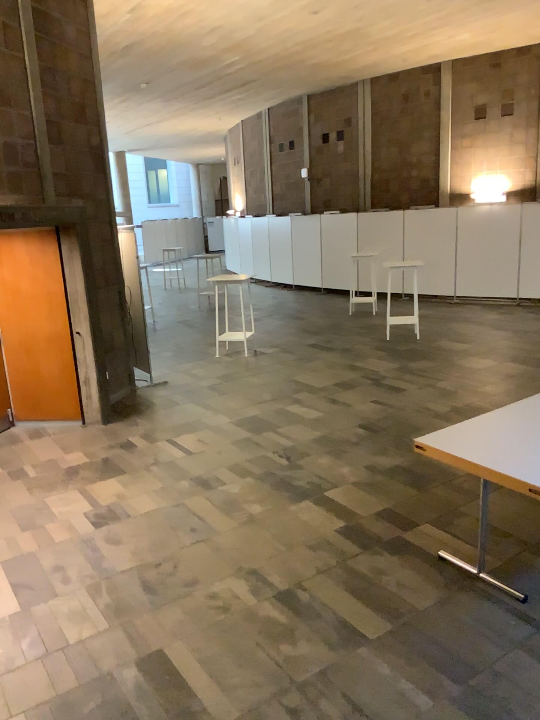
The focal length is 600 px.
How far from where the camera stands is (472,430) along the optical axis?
11.8 ft

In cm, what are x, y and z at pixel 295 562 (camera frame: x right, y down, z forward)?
(16, 128, 361)

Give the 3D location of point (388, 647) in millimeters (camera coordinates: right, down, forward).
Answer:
(579, 1431, 2891)

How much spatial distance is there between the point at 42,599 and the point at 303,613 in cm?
148

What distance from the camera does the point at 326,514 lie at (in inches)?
163

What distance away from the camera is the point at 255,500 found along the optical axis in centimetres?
441

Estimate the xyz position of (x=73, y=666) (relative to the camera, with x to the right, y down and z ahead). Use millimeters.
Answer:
(-943, 1516, 2871)

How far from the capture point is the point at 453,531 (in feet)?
12.6

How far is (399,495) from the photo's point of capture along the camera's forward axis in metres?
4.34

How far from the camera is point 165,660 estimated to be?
2.88 meters

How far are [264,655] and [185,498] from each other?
1768 mm

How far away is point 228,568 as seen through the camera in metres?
3.58

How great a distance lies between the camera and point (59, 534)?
4.06 meters

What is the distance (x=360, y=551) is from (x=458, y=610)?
0.72 meters

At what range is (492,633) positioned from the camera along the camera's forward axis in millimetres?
2943
